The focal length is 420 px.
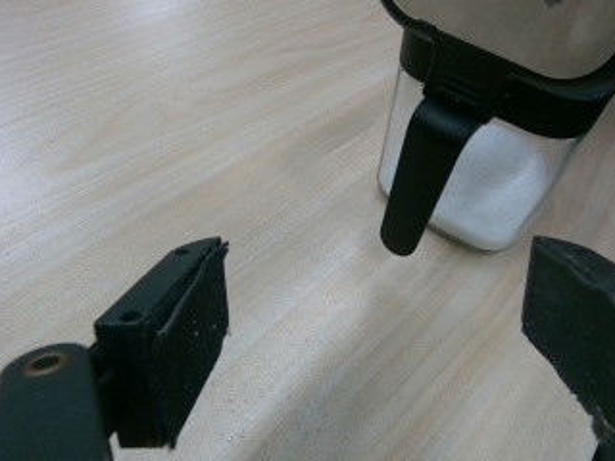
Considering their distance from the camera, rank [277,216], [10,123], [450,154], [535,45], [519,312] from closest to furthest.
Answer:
1. [535,45]
2. [450,154]
3. [519,312]
4. [277,216]
5. [10,123]

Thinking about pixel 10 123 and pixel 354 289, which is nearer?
pixel 354 289

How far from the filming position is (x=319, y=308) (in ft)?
0.531

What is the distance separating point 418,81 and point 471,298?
88 mm

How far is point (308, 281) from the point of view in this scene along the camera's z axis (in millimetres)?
169

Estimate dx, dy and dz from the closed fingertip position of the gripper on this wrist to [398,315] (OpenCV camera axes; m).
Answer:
(0.016, 0.026, 0.048)

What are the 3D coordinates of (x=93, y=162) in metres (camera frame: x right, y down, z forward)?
(-0.103, -0.033, 0.210)

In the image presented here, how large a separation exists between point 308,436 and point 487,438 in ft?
0.192

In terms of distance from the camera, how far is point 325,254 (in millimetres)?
178

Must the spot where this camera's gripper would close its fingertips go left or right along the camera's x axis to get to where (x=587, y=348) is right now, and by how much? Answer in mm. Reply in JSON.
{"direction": "right", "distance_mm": 32}

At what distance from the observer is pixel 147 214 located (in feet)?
0.623

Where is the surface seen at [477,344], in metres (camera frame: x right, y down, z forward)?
(0.064, 0.043, 0.153)

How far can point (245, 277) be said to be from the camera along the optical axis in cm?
17.0

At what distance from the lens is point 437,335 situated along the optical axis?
0.155 metres

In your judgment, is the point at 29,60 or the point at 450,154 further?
the point at 29,60

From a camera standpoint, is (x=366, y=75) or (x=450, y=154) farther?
(x=366, y=75)

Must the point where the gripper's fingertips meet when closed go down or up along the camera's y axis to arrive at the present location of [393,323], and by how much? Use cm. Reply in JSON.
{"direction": "down", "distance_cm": 2.8}

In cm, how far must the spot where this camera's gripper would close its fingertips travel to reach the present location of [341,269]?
6.2

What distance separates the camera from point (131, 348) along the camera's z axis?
6.6 cm

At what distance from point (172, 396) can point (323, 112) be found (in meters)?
0.201

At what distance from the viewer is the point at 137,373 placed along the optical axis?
6.6cm

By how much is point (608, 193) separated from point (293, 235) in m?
0.171

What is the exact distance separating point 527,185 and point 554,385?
2.89 inches

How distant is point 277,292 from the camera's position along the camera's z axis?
0.166 m

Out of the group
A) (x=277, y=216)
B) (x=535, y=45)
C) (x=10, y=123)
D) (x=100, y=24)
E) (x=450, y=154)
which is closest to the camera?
(x=535, y=45)

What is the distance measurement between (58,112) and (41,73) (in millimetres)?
43

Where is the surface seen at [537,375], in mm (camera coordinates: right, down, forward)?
(84, 53, 145)
